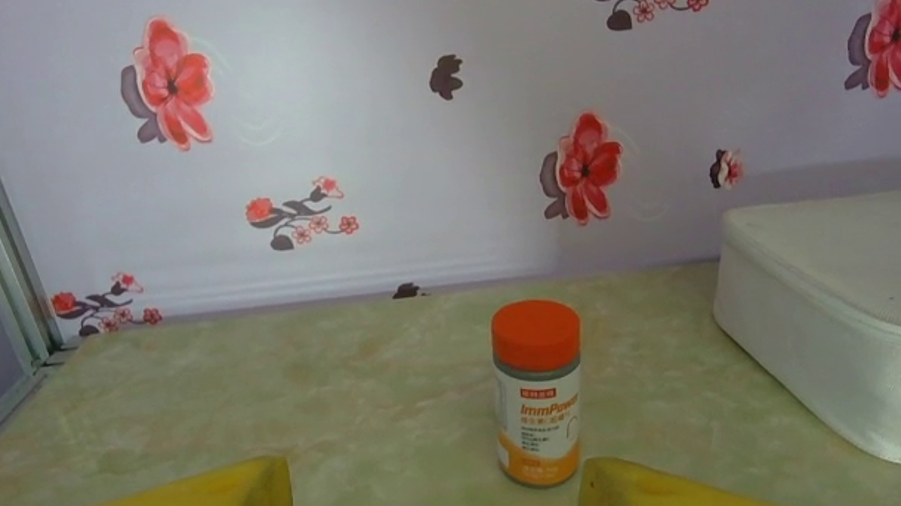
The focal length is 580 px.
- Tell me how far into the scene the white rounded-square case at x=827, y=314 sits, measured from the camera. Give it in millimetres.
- Around 371 millimetres.
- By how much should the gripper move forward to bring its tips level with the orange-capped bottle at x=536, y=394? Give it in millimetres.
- Around 187 millimetres.
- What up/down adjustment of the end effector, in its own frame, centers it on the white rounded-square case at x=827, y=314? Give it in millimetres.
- 134 millimetres down.
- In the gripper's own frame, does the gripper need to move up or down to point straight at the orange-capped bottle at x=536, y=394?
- Down.
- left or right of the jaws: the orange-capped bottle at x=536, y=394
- Right.
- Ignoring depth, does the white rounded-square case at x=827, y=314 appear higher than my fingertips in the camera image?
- Yes.
